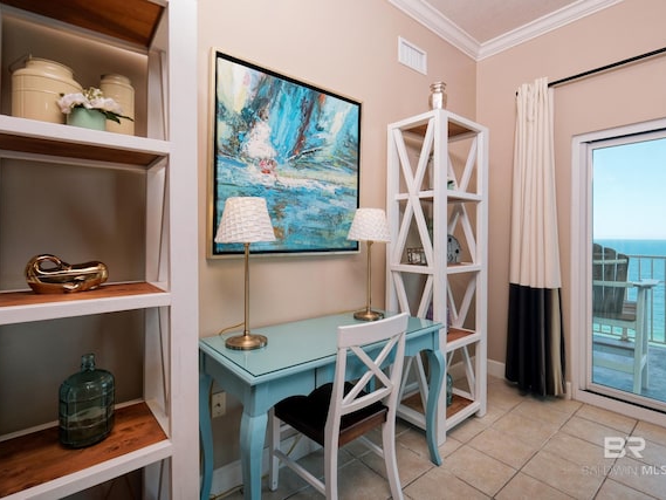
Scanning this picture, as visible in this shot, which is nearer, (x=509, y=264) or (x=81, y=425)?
(x=81, y=425)

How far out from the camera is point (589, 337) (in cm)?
272

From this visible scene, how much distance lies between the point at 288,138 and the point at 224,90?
0.39 metres

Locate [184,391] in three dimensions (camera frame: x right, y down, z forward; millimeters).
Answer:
(-490, 466, 1124)

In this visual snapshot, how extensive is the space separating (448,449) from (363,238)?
137 centimetres

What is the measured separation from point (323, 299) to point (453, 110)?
6.80 feet

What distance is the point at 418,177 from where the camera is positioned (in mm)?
2248

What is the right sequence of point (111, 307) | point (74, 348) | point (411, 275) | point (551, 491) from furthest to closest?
point (411, 275) > point (551, 491) > point (74, 348) > point (111, 307)

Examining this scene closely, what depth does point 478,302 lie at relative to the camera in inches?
96.1

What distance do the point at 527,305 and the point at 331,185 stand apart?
6.06 ft

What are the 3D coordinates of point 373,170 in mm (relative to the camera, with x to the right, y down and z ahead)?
(276, -541, 2351)

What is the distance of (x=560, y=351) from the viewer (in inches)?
104

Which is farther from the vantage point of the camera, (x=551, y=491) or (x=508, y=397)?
(x=508, y=397)

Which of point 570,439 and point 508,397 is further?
point 508,397

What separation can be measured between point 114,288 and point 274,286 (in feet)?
2.62

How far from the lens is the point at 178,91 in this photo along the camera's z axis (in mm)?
1095

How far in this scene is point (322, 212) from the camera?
2.01 metres

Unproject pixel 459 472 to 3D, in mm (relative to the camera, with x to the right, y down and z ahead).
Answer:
(673, 1187, 1858)

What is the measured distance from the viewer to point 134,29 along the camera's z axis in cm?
122

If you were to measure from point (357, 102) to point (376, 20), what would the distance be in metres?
0.63

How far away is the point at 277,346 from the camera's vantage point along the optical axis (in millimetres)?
1513

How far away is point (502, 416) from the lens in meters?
2.44

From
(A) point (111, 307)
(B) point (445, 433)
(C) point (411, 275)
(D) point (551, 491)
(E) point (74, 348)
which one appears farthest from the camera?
(C) point (411, 275)
